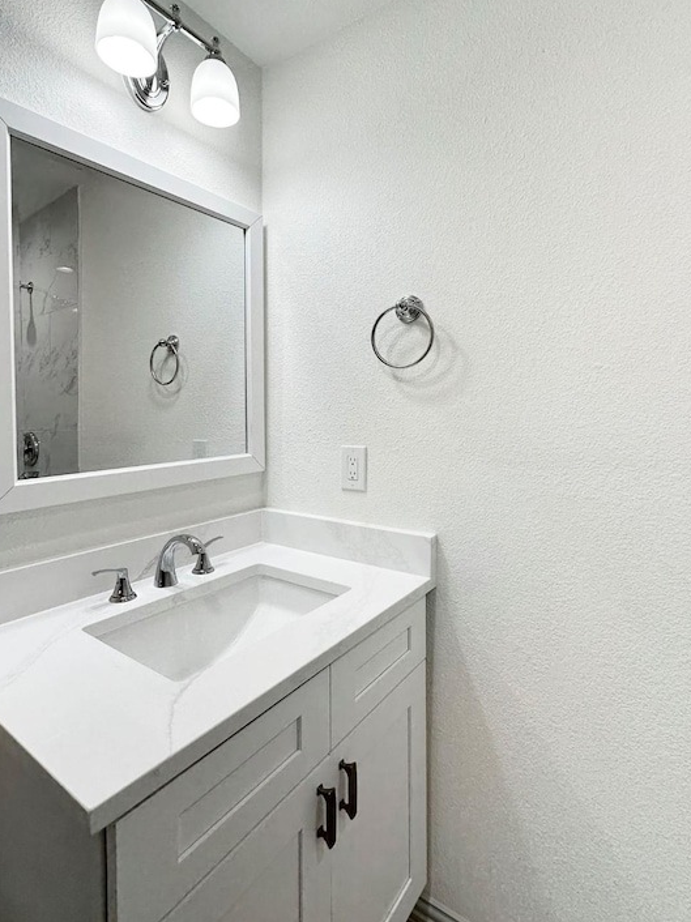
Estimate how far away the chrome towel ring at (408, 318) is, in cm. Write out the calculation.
Edges: (403, 297), (403, 371)
Real span ~ 18.1 cm
Span in pixels = 371 - 297 = 74 px
Focal length ~ 500 px
Depth = focal length * real span / span in pixels = 500 * 18.1 / 74 = 122.3 cm
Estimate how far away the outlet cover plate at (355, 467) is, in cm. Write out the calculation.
Edges: (354, 446), (353, 492)
Real span ~ 12.3 cm
Span in pixels = sqrt((354 - 353)**2 + (492 - 446)**2) = 46 px
Depth = focal length * real span / span in pixels = 500 * 12.3 / 46 = 133.7 cm
